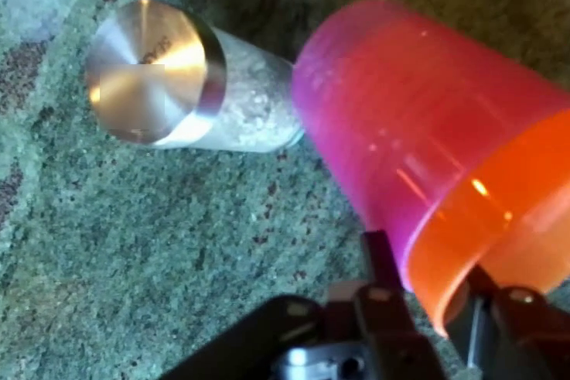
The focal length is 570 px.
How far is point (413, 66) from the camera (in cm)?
16.3
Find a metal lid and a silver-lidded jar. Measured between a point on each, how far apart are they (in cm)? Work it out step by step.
Metal lid: at (154, 70), depth ≈ 15.7 cm
Silver-lidded jar: at (189, 87), depth ≈ 15.6 cm
Offset across the image ≈ 1.1 cm
Depth offset = 15.7 - 15.6 = 0.1 cm
Distance = √(offset across the image² + depth offset²) = √(1.1² + 0.1²) = 1.1 cm
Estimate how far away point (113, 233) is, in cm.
29.3
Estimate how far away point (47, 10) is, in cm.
29.7
